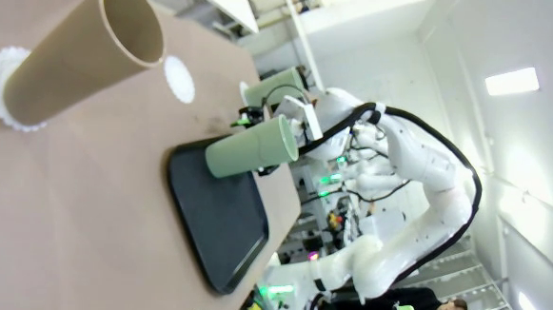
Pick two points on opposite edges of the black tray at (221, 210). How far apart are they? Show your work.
Real span ≈ 26.3 cm
Edges: (195, 142), (246, 272)
Span in pixels = √((246 − 195)² + (272 − 142)²) = 140 px
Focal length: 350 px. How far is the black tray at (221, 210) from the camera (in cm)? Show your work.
Distance = focal length × real span / span in pixels = 350 × 26.3 / 140 = 65.8 cm
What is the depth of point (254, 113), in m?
0.70
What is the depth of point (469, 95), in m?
3.64
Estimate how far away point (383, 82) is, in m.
4.50
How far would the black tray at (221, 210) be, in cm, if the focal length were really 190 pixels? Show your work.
Distance = focal length × real span / span in pixels = 190 × 26.3 / 140 = 35.7 cm
